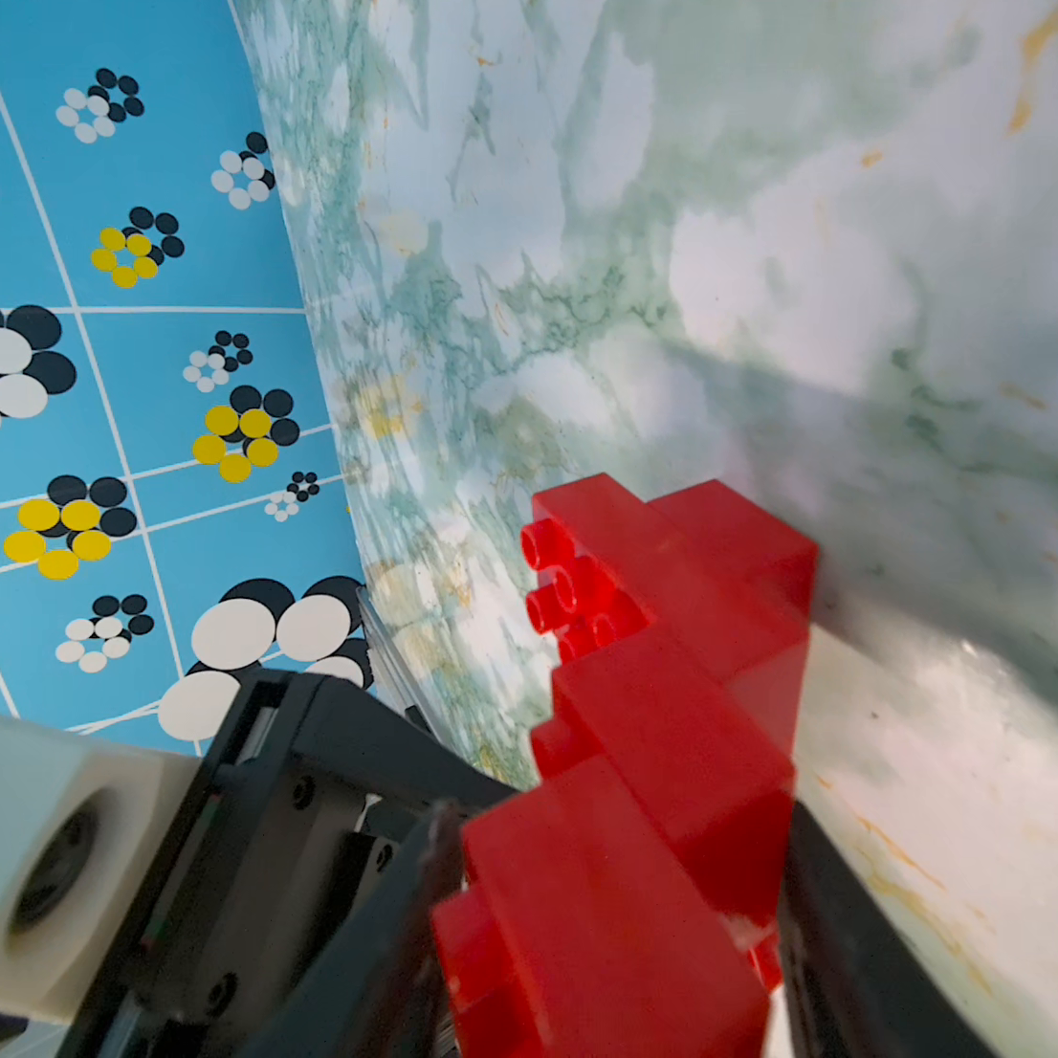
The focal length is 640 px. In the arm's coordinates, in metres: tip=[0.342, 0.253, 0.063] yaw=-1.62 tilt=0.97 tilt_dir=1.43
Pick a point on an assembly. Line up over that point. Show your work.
Assembly: pixel (659, 726)
Where the gripper would land: (837, 690)
Offset right in the picture: about 0.009 m (measured parallel to the ground, though from here the point appears left of the landing spot)
Offset up in the picture: about 0.024 m (measured parallel to the ground, though from here the point appears below the landing spot)
Picture right, in the arm's axes = (cos(yaw), sin(yaw)) = (cos(-1.62), sin(-1.62)) = (-0.049, -0.999)
Picture up, in the arm's axes = (-sin(yaw), cos(yaw)) = (0.999, -0.049)
Move = offset right * picture right + offset up * picture up = 0.009 * (-0.049, -0.999) + 0.024 * (0.999, -0.049) = (0.024, -0.010) m
New position = tip + move = (0.342, 0.253) + (0.024, -0.010) = (0.366, 0.243) m
Distance to move = sqrt(0.024^2 + (-0.010)^2) = 0.026 m
Lined up to begin with (within 0.02 m)? 0.026 >= 0.02, so no
